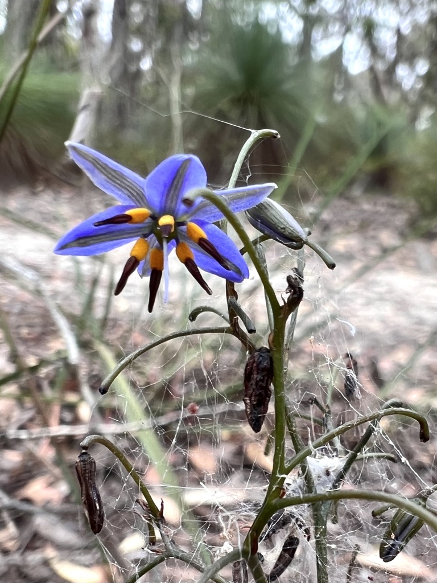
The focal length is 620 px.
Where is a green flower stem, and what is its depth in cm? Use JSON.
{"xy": [354, 424], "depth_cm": 5.3}
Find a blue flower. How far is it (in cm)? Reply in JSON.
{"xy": [159, 219], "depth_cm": 6.0}
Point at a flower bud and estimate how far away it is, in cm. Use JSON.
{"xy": [276, 224], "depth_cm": 5.6}
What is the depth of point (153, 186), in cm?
5.8
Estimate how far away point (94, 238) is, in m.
0.06
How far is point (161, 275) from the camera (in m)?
0.06
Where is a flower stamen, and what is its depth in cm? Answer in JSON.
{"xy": [155, 274], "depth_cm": 6.0}
